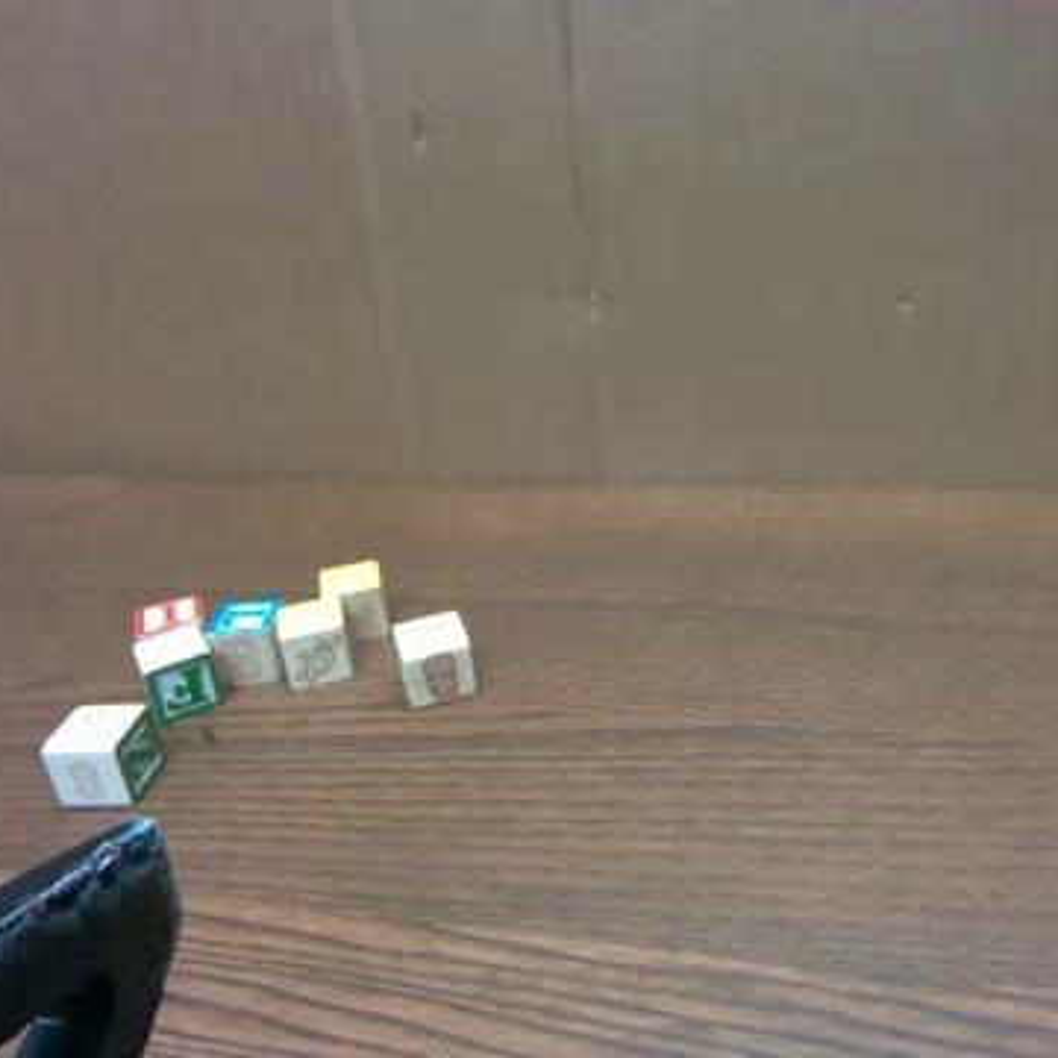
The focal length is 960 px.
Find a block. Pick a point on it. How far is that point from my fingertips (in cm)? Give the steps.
Where the fingertips would meet: pixel (627, 875), depth ≈ 9.5 cm
Block: pixel (104, 759), depth ≈ 37.9 cm
Ahead = object depth − fingertip depth = 37.9 − 9.5 = 28.4 cm
Right of the fingertips ≈ -21.0 cm
Down from the fingertips ≈ 5.9 cm
Total distance = √(ahead² + right² + down²) = √(28.4² + (-21.0)² + 5.9²) = 35.8 cm
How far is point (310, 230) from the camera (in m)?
0.626
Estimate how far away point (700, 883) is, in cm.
33.4
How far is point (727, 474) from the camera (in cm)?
64.0
